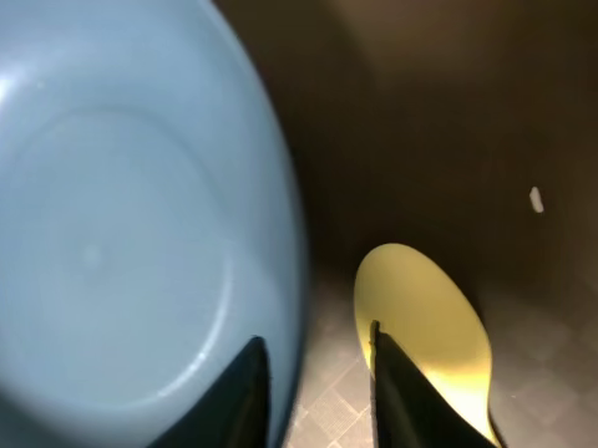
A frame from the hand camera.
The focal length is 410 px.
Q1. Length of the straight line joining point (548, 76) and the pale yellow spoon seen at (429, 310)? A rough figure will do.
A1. I'd say 0.07 m.

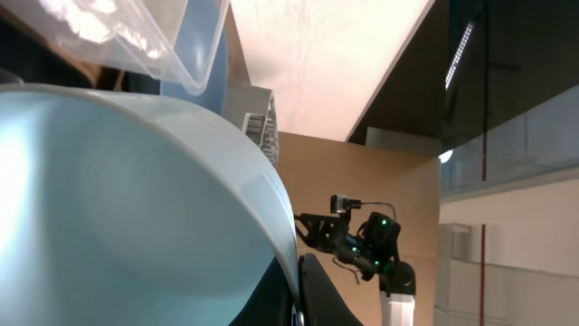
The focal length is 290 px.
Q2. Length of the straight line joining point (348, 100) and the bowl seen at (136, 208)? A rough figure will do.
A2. I'd say 0.82 m.

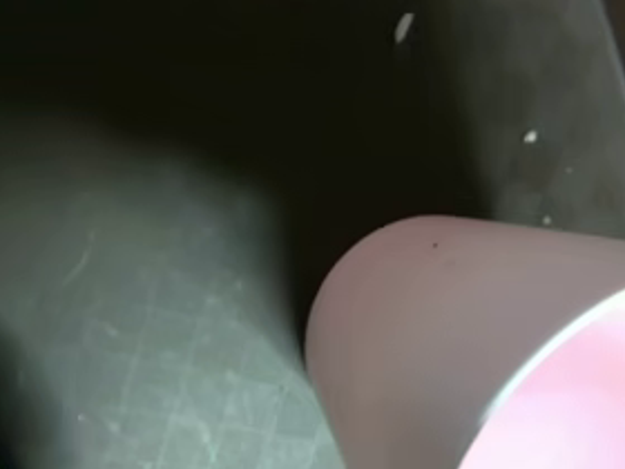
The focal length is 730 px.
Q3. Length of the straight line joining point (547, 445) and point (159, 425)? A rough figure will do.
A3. I'd say 0.09 m.

